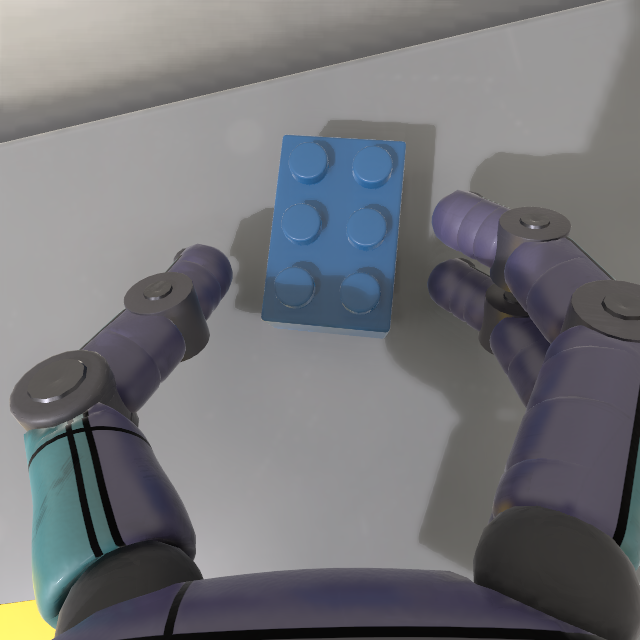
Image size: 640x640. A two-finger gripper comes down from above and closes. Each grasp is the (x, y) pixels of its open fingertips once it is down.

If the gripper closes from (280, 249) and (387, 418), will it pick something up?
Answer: No

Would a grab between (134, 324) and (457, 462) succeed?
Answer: No

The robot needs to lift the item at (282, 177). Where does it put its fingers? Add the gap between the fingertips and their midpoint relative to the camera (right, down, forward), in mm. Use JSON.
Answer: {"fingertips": [[230, 235], [447, 252]], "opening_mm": 49, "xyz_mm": [4, -17, 104]}

